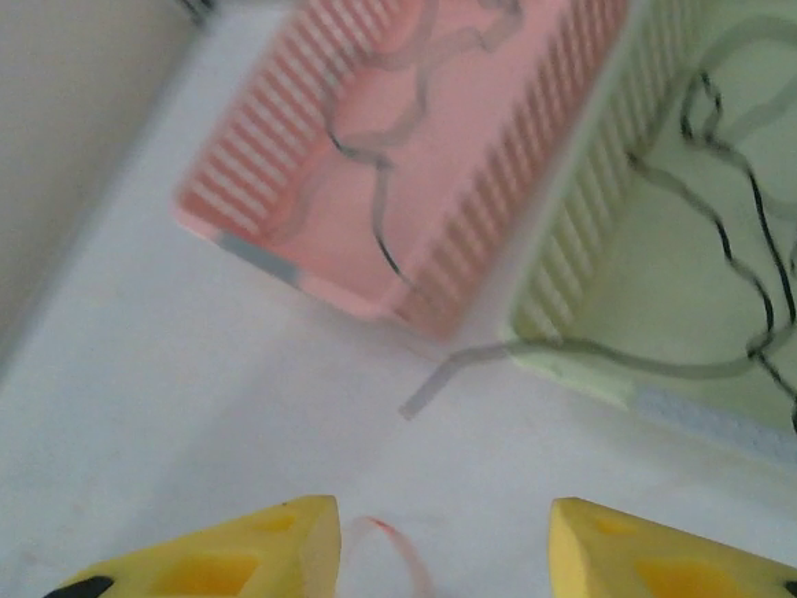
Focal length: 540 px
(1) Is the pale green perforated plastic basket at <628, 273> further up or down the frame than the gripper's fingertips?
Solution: up
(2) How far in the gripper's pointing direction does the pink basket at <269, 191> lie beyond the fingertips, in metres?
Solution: 0.350m
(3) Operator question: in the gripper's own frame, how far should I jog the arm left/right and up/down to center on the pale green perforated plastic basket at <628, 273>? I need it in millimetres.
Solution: 105mm right; 36mm down
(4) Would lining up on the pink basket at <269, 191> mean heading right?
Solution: no
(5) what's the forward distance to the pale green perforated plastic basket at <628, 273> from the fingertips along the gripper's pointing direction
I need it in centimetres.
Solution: 21.8cm
